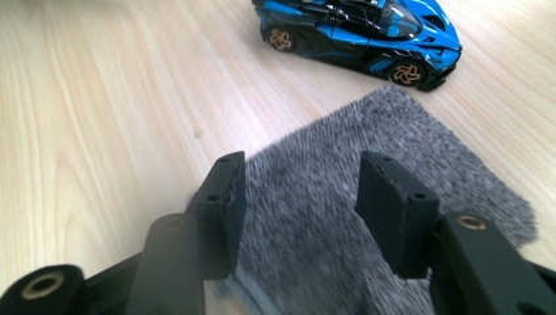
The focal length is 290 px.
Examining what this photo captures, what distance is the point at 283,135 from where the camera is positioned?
0.179 meters

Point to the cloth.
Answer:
(394,151)

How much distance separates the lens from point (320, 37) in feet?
0.623

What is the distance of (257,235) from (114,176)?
0.093 metres

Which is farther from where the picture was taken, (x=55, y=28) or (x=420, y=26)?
(x=55, y=28)

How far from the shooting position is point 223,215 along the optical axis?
72mm

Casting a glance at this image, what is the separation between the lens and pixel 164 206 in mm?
157

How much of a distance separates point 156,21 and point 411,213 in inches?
9.47

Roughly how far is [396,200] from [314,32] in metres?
0.148

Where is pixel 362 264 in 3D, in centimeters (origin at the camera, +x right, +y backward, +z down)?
(3.6, -12.2, 4.6)

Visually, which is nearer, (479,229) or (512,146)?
(479,229)

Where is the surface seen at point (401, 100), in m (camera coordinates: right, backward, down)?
(0.083, -0.191, -0.038)

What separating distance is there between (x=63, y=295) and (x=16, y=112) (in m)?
0.200

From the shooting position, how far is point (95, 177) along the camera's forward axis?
0.165m

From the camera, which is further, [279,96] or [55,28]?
[55,28]

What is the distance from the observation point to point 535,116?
187 millimetres

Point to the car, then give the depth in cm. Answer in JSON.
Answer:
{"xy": [361, 30], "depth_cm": 18.7}

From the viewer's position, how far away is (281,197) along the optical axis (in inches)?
6.08

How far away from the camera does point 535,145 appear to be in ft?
0.580
